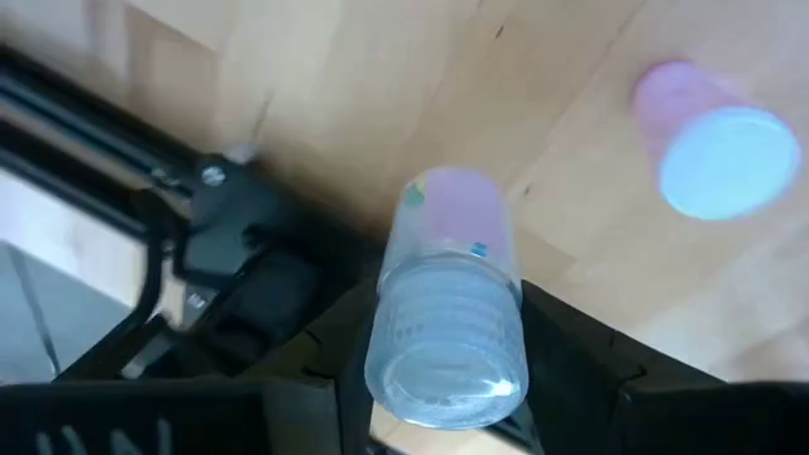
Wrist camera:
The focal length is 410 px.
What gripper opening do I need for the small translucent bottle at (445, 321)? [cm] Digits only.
3.1
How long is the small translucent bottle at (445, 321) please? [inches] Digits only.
2.6
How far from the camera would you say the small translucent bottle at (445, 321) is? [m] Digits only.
0.077
